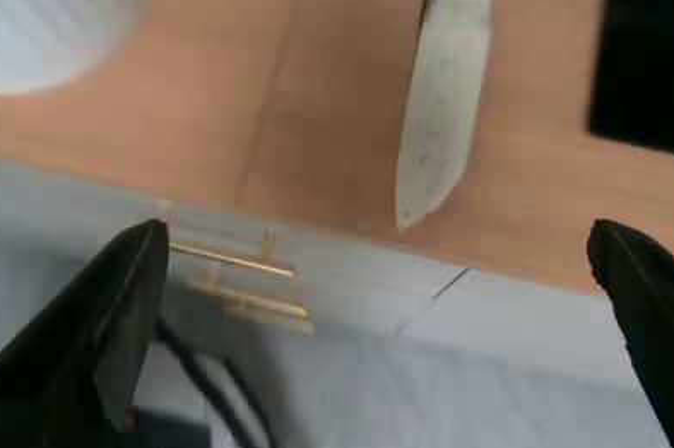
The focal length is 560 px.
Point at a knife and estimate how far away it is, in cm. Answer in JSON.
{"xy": [455, 23], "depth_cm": 36.4}
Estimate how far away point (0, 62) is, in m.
0.306
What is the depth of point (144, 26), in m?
0.368
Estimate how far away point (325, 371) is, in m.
1.083
